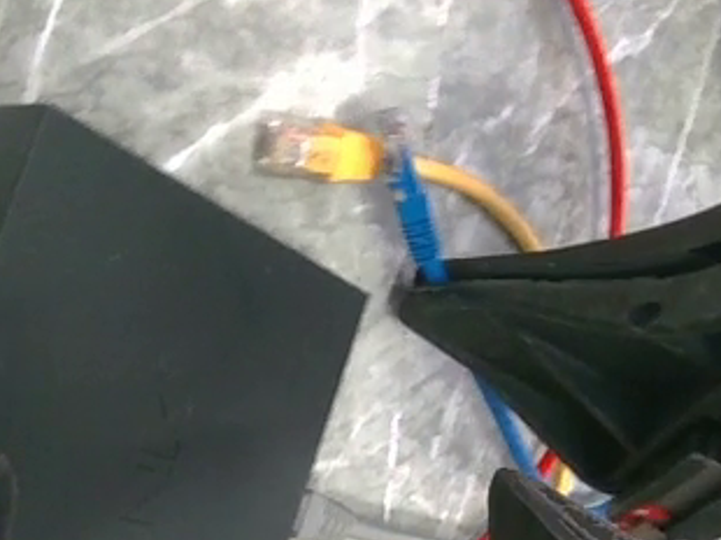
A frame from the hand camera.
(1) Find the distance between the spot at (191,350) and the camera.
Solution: 0.187 m
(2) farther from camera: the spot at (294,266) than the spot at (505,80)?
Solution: no
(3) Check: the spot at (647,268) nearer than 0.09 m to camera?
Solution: no
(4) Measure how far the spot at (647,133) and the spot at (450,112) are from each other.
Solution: 0.141 m
